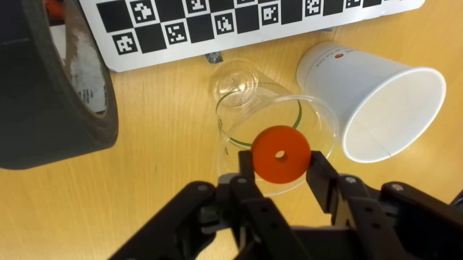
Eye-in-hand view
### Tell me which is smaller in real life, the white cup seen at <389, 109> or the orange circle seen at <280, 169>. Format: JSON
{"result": "orange circle"}

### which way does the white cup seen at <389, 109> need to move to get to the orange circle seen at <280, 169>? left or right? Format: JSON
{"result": "left"}

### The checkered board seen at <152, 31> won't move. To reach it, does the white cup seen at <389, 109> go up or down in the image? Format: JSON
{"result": "up"}

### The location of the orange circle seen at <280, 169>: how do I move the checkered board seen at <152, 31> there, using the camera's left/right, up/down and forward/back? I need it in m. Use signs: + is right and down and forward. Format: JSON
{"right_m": 0.090, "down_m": 0.099, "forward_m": -0.043}

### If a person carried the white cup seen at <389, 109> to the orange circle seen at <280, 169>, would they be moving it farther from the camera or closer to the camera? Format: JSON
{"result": "closer"}

